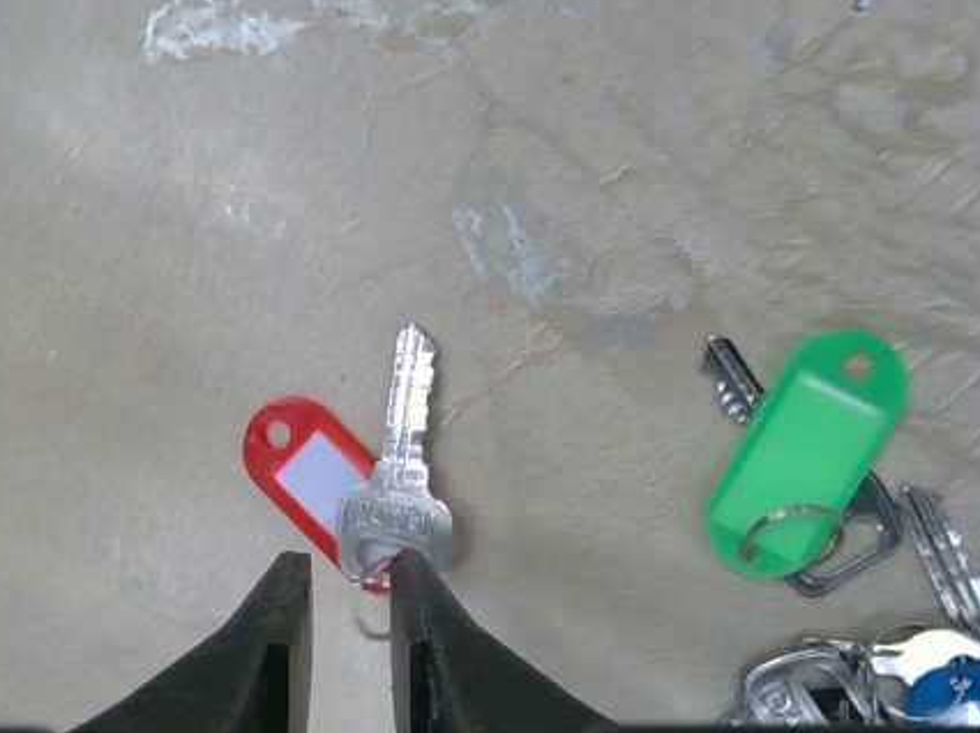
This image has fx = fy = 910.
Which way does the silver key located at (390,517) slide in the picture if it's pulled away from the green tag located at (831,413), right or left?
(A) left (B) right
A

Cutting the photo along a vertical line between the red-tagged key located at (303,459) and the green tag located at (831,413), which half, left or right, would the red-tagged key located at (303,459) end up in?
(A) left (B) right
A

